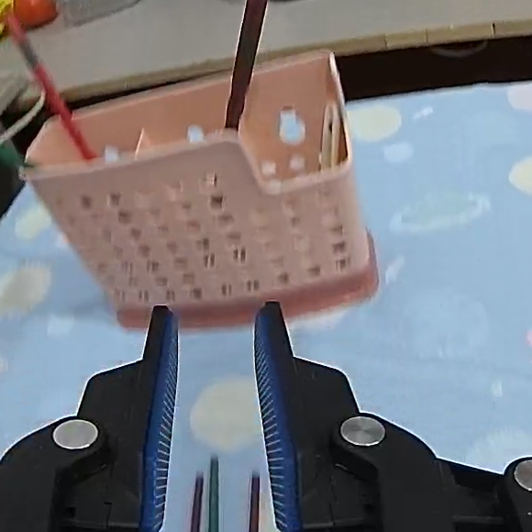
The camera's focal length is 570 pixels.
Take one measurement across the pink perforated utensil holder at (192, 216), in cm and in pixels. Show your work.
Real size ≈ 15.7 cm
Edge pixels: (174, 85), (223, 324)
Apparent size = √((223 - 174)² + (324 - 85)²) = 244 px
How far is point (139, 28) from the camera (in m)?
0.75
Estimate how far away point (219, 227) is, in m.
0.32
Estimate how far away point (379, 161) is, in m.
0.45
